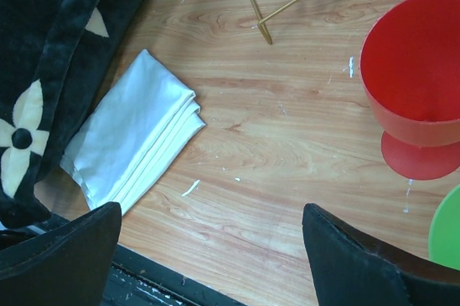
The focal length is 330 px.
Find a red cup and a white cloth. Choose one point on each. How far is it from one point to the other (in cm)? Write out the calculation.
Red cup: at (426, 64), depth ≈ 23.3 cm
White cloth: at (144, 121), depth ≈ 49.8 cm
Offset in the image plane ≈ 26.9 cm
Depth offset = 49.8 - 23.3 = 26.5 cm
Distance = sqrt(offset in the image plane^2 + depth offset^2) = sqrt(26.9^2 + 26.5^2) = 37.8 cm
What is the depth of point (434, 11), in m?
0.196
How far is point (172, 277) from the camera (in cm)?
44.0
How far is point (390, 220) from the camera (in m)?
0.316
